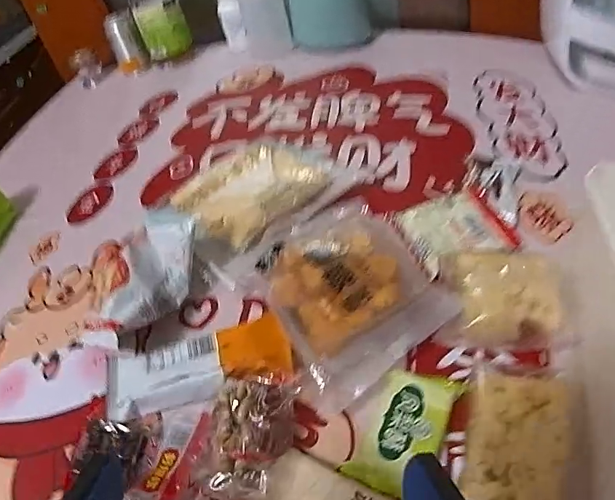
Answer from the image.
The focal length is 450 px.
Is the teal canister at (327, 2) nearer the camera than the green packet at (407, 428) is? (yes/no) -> No.
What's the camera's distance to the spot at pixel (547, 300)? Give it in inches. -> It's about 9.9 in away.
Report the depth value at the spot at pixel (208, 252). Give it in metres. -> 0.329 m from the camera.
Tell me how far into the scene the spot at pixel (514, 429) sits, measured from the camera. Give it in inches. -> The depth is 7.9 in.
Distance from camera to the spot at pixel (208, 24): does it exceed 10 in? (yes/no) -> Yes.
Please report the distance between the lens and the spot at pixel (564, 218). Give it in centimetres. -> The spot at pixel (564, 218) sits about 33.3 cm away.
